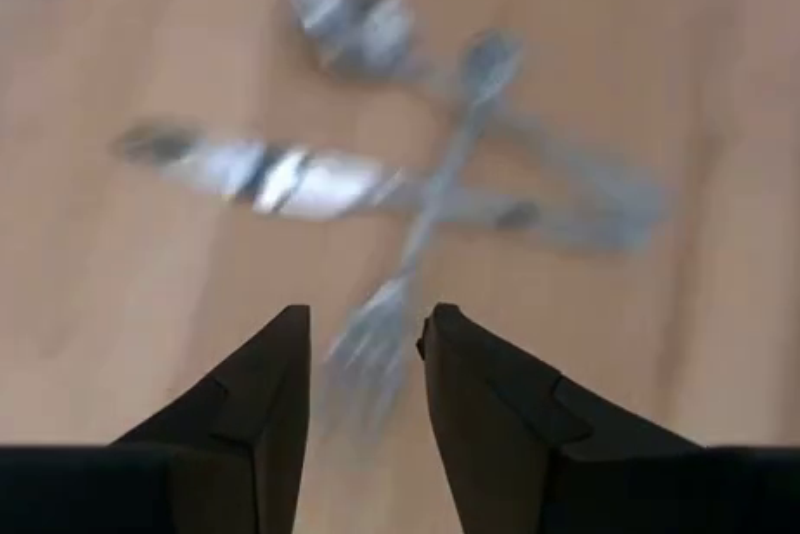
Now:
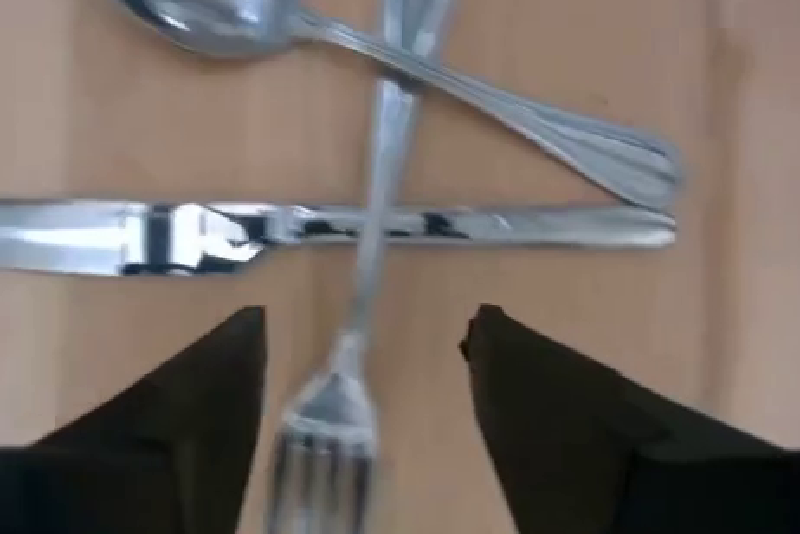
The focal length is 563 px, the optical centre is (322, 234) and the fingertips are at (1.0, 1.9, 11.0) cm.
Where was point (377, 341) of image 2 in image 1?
[417, 285]
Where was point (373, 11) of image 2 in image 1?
[456, 71]
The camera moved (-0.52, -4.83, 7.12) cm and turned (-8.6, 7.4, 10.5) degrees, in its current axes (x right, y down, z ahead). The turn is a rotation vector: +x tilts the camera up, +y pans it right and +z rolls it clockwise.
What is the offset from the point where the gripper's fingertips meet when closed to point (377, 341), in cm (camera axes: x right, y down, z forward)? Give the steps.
Same point in image 1: (417, 285)
Lens distortion: small
Without the rotation = (417, 285) rotated by (8.6, -7.4, -10.5) degrees = (344, 189)
Disparity in y = 189 - 341 = -152 px
Pixels from centre = 189 - 234 = -45 px
Depth = (focal length * move down - pixels from centre * move ahead) / disparity = (563 * (-4.83) - (-45) * 7.12) / (-152) = (-2719.29 - (-320.4)) / (-152) = -2398.89 / (-152) = 15.8 cm
Right of the camera = (x - centre x) * depth / focal length = (377 - 322) * 15.8 / 563 = 1.5 cm
Down from the camera = (y - centre y) * depth / focal length = (341 - 234) * 15.8 / 563 = 3.0 cm
From the fingertips = (right, down, depth) - fingertips = (1.5, 3.0, 15.8) - (1.0, 1.9, 11.0) = (0.5, 1.1, 4.8) cm
Between the fingers? no
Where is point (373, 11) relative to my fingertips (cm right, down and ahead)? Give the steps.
Same point in image 1: (456, 71)
Lens distortion: small
Without the rotation = (456, 71) rotated by (8.6, -7.4, -10.5) degrees = (346, -37)
Disparity in y = -37 - 11 = -48 px
Pixels from centre = -37 - 234 = -271 px
Depth = (focal length * move down - pixels from centre * move ahead) / disparity = (563 * (-4.83) - (-271) * 7.12) / (-48) = (-2719.29 - (-1929.52)) / (-48) = -789.77 / (-48) = 16.5 cm
Right of the camera = (x - centre x) * depth / focal length = (373 - 322) * 16.5 / 563 = 1.5 cm
Down from the camera = (y - centre y) * depth / focal length = (11 - 234) * 16.5 / 563 = -6.5 cm
From the fingertips = (right, down, depth) - fingertips = (1.5, -6.5, 16.5) - (1.0, 1.9, 11.0) = (0.5, -8.4, 5.5) cm
Between the fingers? no
